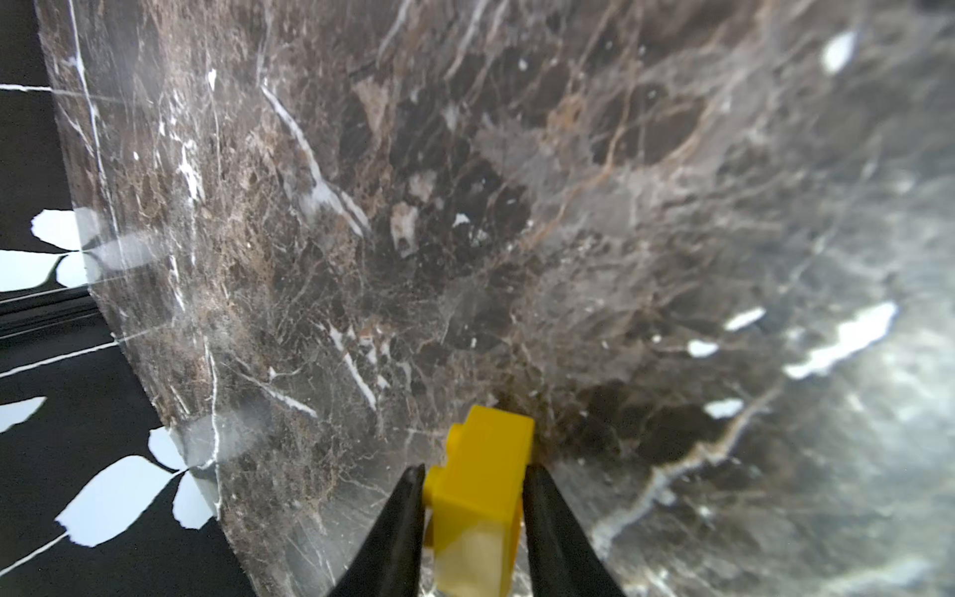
Q: Which way, and how far, should the hand shift sideways to be centered on the yellow brick at [480, 495]?
A: 0.3 cm right
Q: How far is the yellow brick at [480, 495] from where the picture was taken?
A: about 8.0 cm
